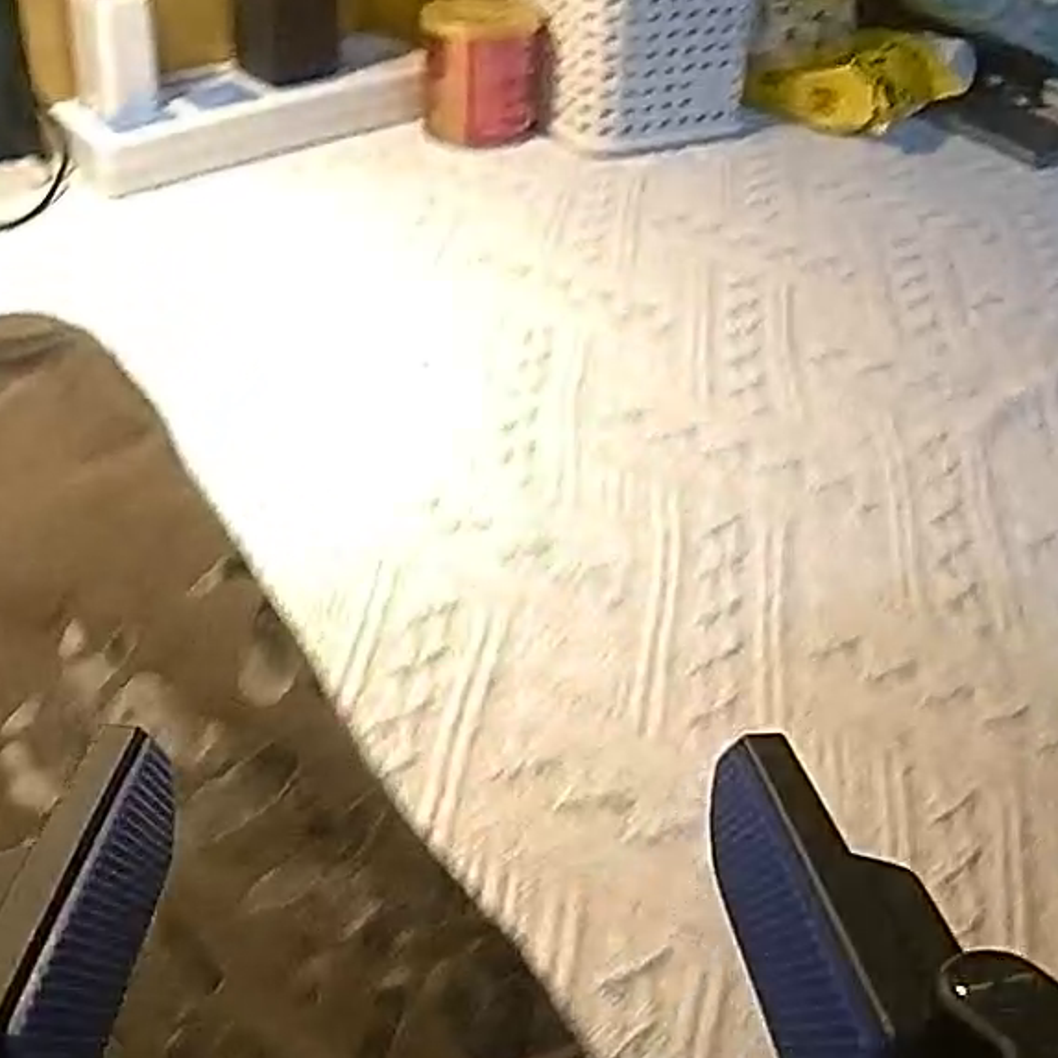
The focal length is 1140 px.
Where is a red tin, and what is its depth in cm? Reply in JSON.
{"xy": [480, 71], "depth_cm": 49.5}
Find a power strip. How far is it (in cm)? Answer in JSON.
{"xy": [250, 108], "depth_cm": 48.8}
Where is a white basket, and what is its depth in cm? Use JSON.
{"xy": [647, 24], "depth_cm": 47.7}
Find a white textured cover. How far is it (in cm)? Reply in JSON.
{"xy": [822, 504], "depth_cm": 32.3}
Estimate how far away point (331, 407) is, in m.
0.355
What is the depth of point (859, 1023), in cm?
7.1
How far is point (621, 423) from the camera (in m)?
0.353
